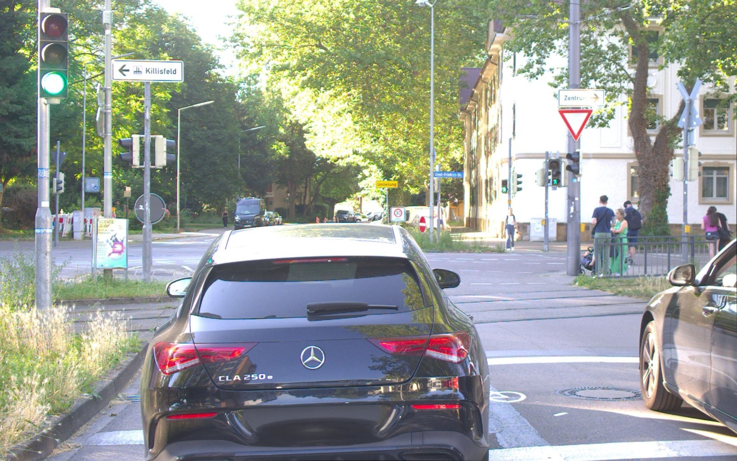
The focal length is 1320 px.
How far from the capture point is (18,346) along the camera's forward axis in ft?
41.1

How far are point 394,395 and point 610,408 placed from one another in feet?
13.8

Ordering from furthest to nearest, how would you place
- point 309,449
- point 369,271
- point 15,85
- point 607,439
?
point 15,85 > point 607,439 > point 369,271 > point 309,449

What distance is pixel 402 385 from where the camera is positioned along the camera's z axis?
5952 mm

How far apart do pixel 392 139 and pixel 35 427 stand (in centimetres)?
5688

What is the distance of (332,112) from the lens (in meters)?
77.9

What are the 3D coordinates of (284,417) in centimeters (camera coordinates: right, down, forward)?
(-37, 85, 591)

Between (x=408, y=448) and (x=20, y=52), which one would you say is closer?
(x=408, y=448)

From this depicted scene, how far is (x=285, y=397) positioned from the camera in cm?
591

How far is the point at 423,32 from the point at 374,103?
409 centimetres

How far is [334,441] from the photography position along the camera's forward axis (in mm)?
5932

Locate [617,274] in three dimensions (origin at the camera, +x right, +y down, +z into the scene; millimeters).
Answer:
(5631, 1089, 29507)

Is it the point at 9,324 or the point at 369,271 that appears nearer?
the point at 369,271

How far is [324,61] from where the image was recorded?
62.2 metres

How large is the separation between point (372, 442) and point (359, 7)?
55584mm

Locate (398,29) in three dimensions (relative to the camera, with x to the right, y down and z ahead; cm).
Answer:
(157, -952, 6418)

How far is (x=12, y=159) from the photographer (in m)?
59.4

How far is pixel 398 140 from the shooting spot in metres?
66.6

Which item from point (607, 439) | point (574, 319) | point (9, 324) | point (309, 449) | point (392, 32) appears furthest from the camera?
point (392, 32)

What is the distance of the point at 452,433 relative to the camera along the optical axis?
19.6ft

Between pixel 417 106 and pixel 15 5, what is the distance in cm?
2027

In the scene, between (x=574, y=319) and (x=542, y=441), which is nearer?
(x=542, y=441)

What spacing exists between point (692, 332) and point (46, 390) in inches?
180
